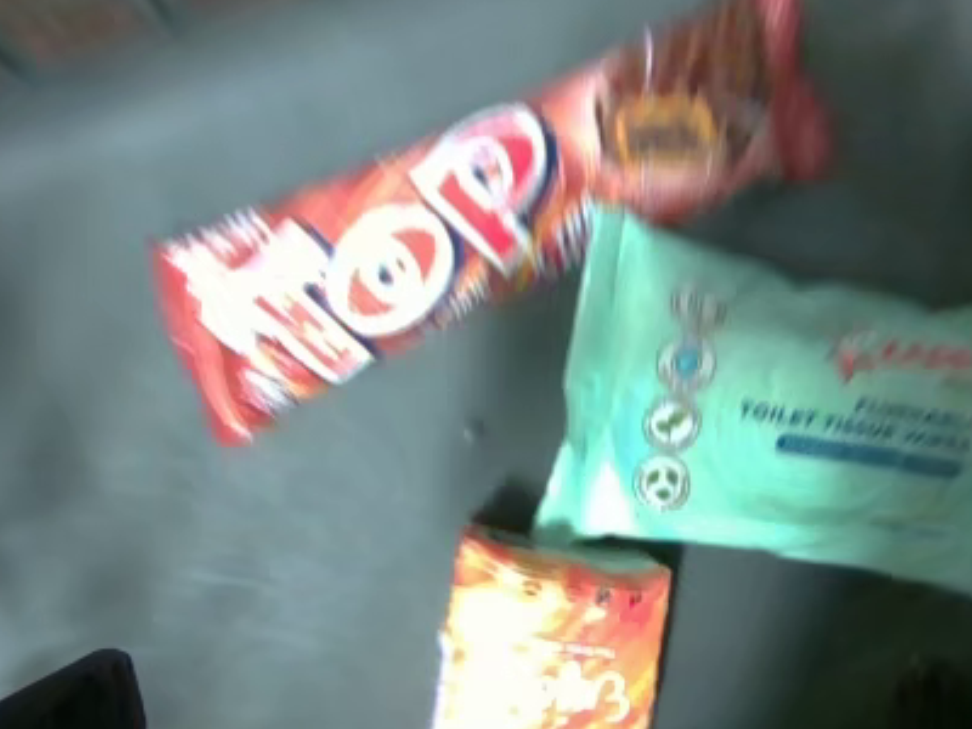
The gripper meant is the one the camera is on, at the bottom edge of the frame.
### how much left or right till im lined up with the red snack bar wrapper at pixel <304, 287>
I'd say 4.8 cm to the left.

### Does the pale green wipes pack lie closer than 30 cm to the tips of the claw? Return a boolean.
True

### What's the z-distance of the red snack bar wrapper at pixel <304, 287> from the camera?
Depth: 18.7 cm.

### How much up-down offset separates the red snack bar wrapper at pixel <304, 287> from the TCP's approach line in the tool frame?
1.8 cm up in the wrist view.

